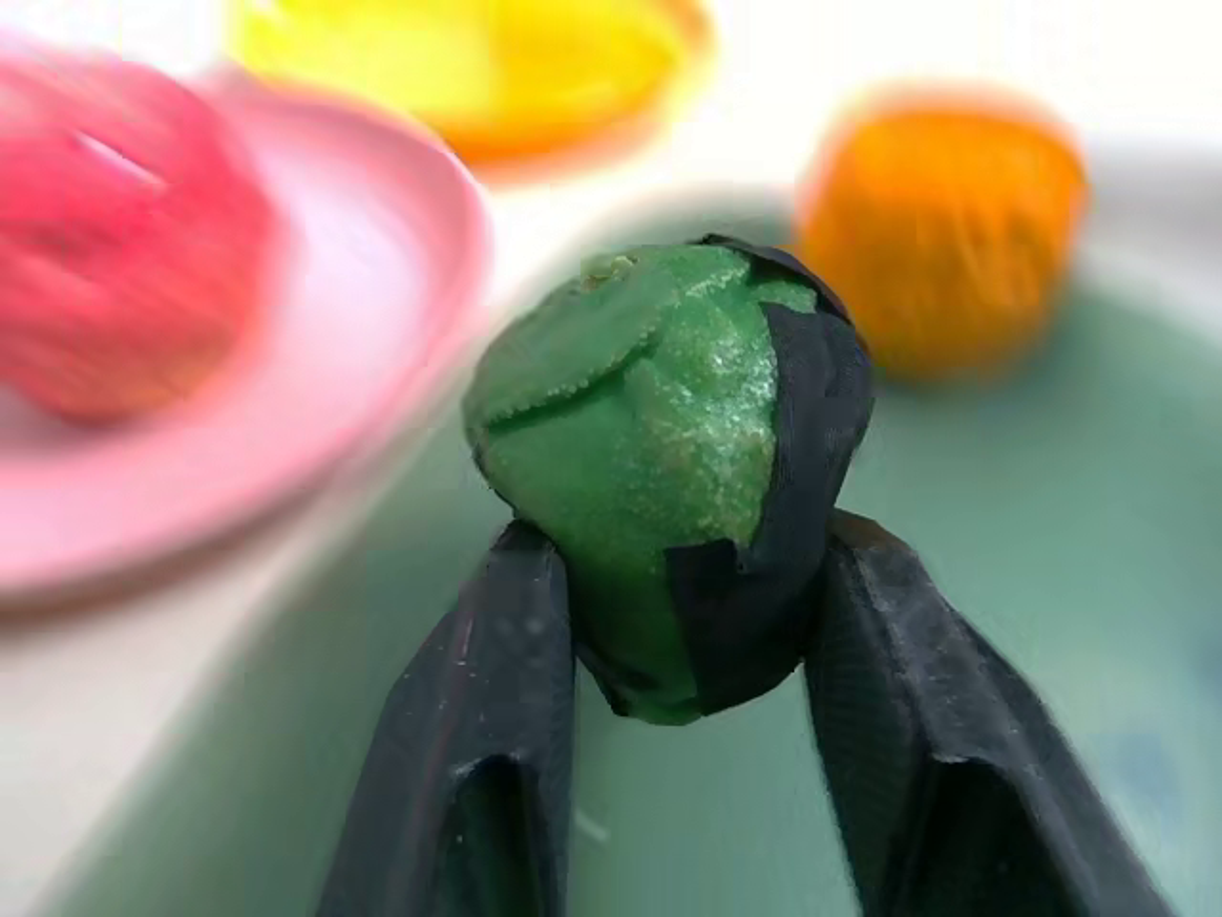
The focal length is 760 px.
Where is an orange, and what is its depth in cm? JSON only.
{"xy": [940, 211], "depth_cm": 16.1}
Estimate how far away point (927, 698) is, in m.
0.06
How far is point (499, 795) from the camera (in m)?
0.06
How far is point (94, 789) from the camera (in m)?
0.13
